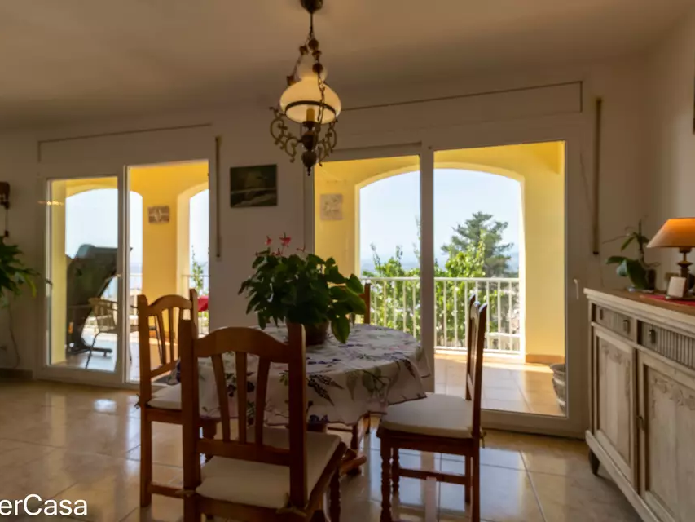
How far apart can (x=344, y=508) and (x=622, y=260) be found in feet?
6.61

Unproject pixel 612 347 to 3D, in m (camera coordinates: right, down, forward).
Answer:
(1.32, 0.43, 1.97)

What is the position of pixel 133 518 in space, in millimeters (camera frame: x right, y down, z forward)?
(-1003, 1203, 1828)

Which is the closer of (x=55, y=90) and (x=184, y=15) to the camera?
(x=184, y=15)

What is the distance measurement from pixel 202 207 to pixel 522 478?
5.09m

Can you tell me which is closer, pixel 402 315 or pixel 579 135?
pixel 579 135

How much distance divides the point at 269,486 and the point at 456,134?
2564 millimetres

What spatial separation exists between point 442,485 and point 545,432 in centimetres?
108

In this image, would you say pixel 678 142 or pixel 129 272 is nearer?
pixel 678 142

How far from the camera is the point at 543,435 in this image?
275 cm

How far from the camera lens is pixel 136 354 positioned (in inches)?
192

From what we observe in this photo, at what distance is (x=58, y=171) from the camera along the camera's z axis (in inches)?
155

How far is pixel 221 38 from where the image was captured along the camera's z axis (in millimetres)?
2358

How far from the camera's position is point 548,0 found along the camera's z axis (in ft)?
6.69

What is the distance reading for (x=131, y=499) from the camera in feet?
6.47

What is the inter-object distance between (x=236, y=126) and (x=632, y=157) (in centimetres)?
300

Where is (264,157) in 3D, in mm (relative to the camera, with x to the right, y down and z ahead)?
(-706, -882, 3323)

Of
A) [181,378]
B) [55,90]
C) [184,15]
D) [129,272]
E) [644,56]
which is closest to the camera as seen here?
[181,378]

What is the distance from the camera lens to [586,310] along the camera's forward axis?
2.70 meters

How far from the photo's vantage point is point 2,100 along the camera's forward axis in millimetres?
3308

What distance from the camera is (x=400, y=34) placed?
7.67 ft

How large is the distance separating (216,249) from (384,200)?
1.58 metres

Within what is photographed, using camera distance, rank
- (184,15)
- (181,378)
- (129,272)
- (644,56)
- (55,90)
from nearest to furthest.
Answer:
(181,378) → (184,15) → (644,56) → (55,90) → (129,272)
